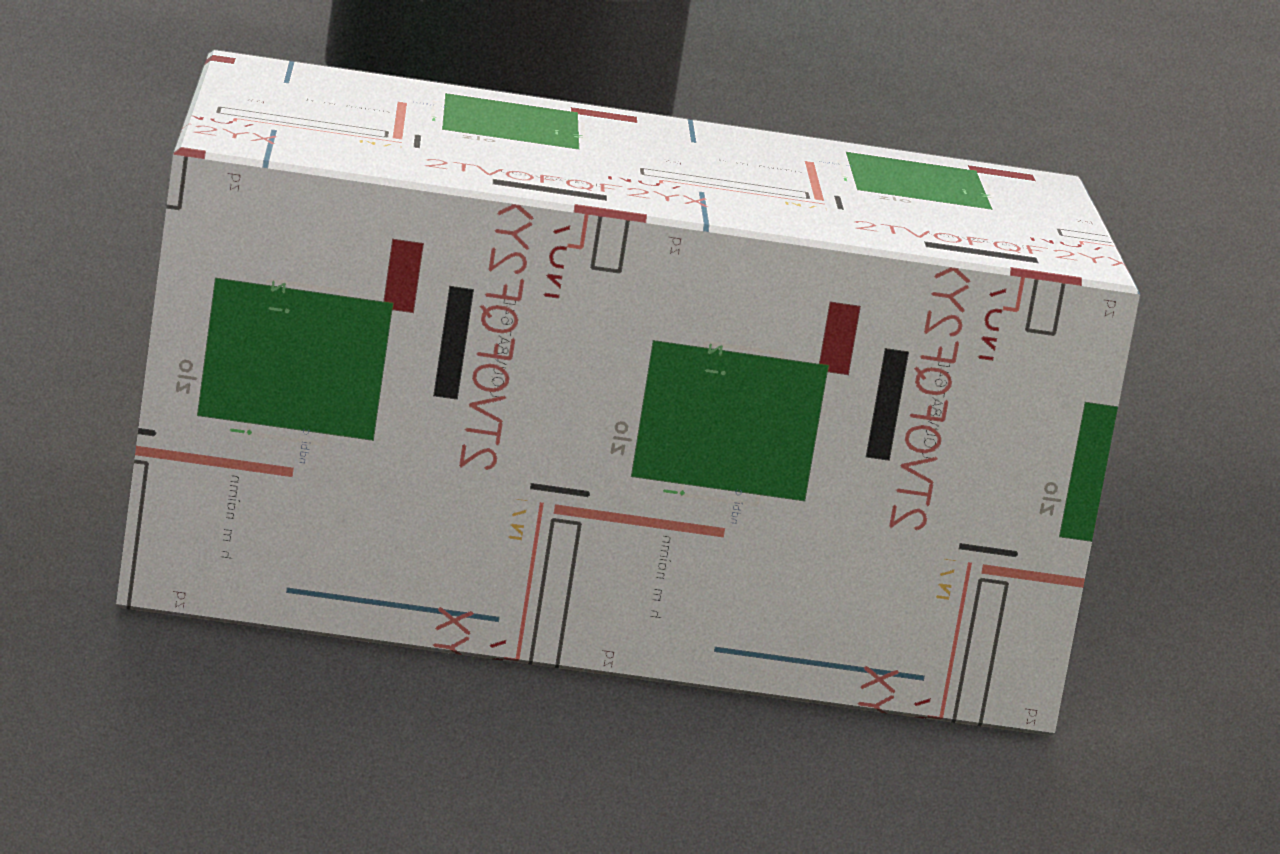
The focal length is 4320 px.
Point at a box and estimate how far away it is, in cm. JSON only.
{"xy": [625, 394], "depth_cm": 56.9}
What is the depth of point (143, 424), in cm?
56.9
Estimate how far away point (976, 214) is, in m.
0.593
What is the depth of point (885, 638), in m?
0.580
